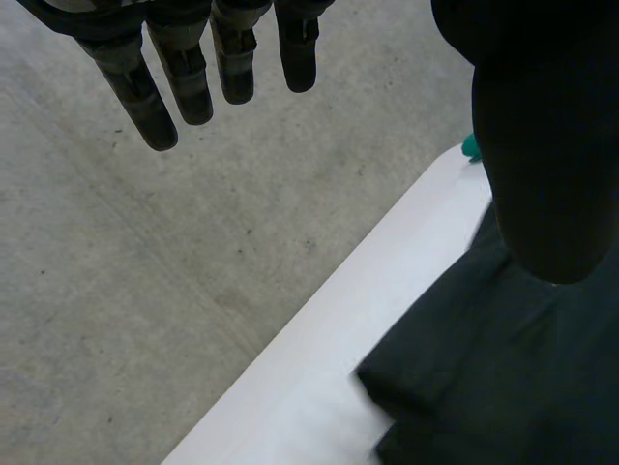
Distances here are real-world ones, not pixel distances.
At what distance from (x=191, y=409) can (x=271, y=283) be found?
236 mm

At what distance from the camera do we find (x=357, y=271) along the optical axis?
25.55 inches

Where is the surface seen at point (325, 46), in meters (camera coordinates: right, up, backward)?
(0.032, 0.409, -0.819)

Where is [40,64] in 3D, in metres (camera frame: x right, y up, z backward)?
(-0.404, 0.256, -0.562)

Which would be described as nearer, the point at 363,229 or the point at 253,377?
the point at 253,377

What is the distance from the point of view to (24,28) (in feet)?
1.839

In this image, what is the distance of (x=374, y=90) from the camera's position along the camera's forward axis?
34.11 inches

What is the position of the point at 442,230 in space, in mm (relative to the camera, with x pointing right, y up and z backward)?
(191, 8, -549)

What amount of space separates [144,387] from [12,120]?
1.410 ft

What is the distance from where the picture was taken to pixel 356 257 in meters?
0.719

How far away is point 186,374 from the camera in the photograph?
592 mm

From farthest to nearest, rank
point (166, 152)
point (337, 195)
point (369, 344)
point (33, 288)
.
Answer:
1. point (337, 195)
2. point (166, 152)
3. point (33, 288)
4. point (369, 344)

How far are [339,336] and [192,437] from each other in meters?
0.274

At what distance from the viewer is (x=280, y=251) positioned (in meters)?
0.699

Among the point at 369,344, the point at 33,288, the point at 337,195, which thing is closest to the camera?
the point at 369,344

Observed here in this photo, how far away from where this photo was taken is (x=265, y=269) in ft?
2.228

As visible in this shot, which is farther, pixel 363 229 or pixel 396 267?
pixel 363 229

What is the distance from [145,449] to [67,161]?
0.441 m

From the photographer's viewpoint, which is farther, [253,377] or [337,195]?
[337,195]

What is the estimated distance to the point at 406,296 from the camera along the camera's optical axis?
0.459 m

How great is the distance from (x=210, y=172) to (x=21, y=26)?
339 mm

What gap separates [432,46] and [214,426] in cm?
99.7

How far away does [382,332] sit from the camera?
1.412ft
